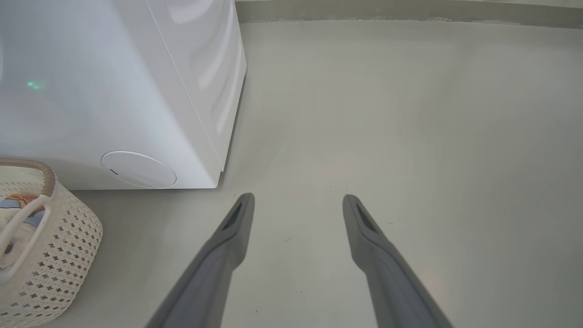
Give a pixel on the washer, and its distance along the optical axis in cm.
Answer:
(114, 91), 22.7 cm

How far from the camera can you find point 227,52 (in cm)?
44.3

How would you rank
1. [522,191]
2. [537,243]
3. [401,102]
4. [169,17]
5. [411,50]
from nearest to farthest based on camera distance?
[169,17] < [537,243] < [522,191] < [401,102] < [411,50]

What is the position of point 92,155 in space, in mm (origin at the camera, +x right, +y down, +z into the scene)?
(-284, -12, 315)

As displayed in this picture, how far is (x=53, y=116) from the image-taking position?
254 millimetres

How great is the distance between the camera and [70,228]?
0.30 m

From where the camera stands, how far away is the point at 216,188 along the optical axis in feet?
1.36

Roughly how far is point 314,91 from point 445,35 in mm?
538

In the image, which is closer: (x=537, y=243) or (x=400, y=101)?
(x=537, y=243)

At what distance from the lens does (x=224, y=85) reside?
1.393ft

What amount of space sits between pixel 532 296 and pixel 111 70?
57.7 centimetres

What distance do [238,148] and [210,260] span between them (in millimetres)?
416

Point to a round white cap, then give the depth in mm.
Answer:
(139, 170), 346 mm

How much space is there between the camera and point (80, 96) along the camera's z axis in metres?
0.23

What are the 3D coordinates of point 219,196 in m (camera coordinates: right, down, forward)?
(-0.127, 0.060, 0.405)

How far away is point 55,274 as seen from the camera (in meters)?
0.28

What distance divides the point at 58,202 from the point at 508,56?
1089 mm

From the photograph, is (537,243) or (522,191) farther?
(522,191)

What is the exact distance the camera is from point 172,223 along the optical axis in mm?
380
